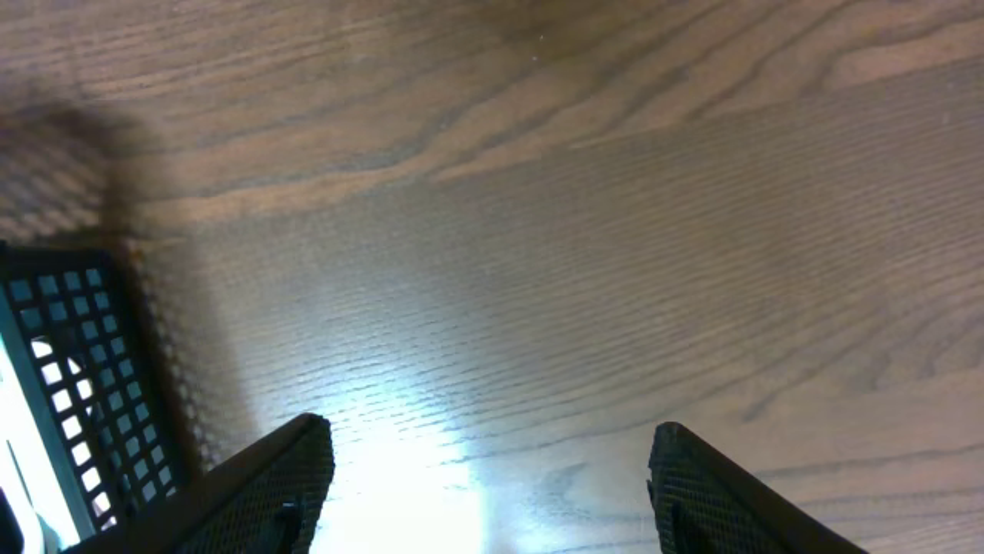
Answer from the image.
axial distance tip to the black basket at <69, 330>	12 cm
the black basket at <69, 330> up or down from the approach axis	down
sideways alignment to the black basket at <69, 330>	19 cm left
